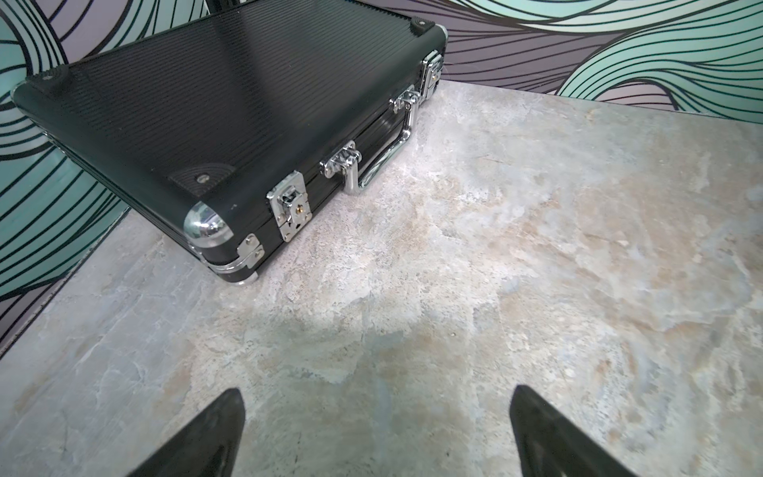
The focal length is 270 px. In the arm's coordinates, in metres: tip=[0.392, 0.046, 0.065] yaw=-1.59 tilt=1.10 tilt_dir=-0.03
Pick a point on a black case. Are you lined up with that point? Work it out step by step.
Black case: at (226, 120)
Spot straight below the gripper: (373, 414)
Gap right in the image ≈ -0.098 m
Gap up in the image ≈ 0.149 m
Image right, in the arm's axes = (cos(yaw), sin(yaw)) = (cos(-1.59), sin(-1.59)) = (-0.019, -1.000)
Image up, in the arm's axes = (-sin(yaw), cos(yaw)) = (1.000, -0.019)
Move = gap right × image right + gap up × image up = -0.098 × (-0.019, -1.000) + 0.149 × (1.000, -0.019) = (0.151, 0.095) m
New position = tip + move = (0.392, 0.046) + (0.151, 0.095) = (0.543, 0.141) m
Distance to move = √(0.151² + 0.095²) = 0.178 m
Lined up (within 0.02 m)? 0.178 ≥ 0.02, so no
